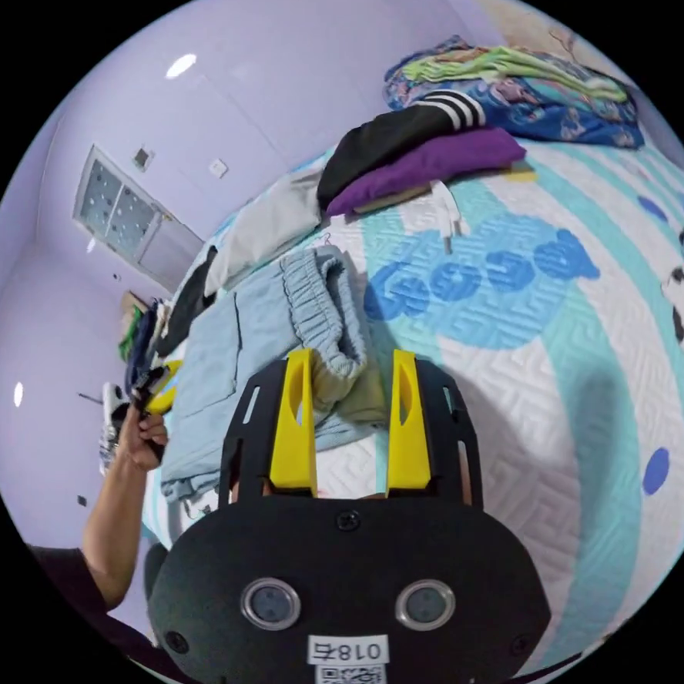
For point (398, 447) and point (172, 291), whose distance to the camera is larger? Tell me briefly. Checking point (398, 447) against point (172, 291), the farther from the camera turns out to be point (172, 291).
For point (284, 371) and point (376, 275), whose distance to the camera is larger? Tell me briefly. Checking point (284, 371) against point (376, 275), the farther from the camera turns out to be point (376, 275).
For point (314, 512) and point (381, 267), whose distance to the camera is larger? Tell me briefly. Checking point (314, 512) against point (381, 267), the farther from the camera turns out to be point (381, 267).
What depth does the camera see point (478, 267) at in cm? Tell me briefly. Point (478, 267) is at a depth of 16.5 cm.
